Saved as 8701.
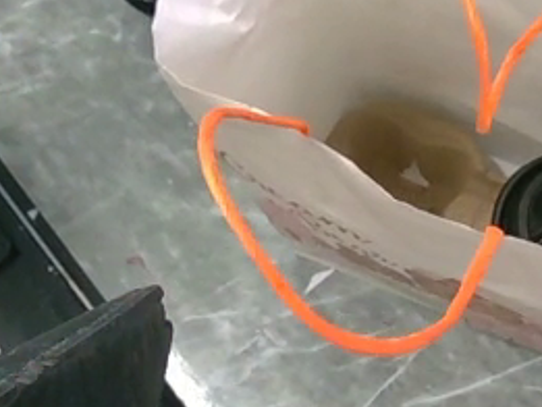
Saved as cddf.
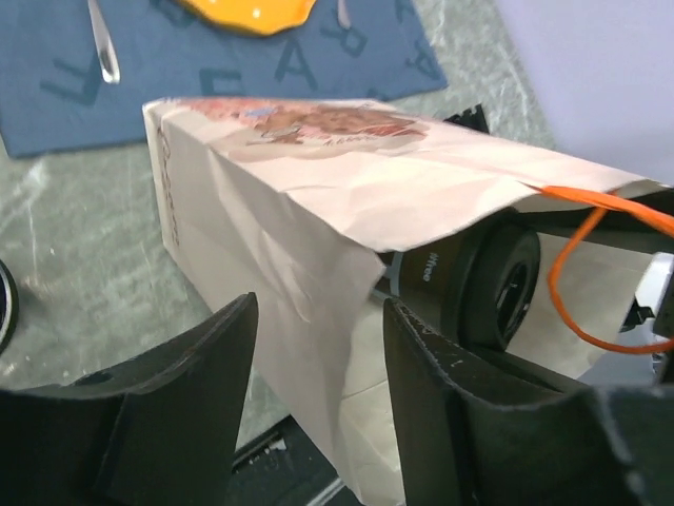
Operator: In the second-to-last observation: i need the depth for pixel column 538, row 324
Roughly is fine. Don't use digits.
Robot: Thirty-six centimetres.
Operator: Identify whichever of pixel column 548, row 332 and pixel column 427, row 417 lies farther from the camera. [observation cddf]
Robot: Pixel column 548, row 332.
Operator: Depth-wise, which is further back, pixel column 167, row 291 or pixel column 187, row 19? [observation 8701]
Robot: Pixel column 167, row 291.
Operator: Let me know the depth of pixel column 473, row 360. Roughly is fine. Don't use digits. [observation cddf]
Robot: Nine centimetres.
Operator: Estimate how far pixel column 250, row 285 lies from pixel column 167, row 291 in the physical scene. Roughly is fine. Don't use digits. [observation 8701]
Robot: Six centimetres.
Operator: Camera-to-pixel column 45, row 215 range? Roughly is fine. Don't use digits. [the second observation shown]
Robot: Thirty centimetres.
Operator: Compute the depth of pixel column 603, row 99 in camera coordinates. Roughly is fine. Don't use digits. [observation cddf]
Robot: Sixty-six centimetres.
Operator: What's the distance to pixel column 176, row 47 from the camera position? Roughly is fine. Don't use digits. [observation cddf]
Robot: Thirty-eight centimetres.
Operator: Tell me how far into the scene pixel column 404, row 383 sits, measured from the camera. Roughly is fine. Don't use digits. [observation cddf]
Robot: Ten centimetres.
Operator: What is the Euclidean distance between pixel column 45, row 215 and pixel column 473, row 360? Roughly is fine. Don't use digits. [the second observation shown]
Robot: Thirty-three centimetres.
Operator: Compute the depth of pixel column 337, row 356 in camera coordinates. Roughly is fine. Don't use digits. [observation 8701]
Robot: Fifty-two centimetres.
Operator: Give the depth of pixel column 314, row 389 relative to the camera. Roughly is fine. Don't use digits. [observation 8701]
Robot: Fifty-two centimetres.
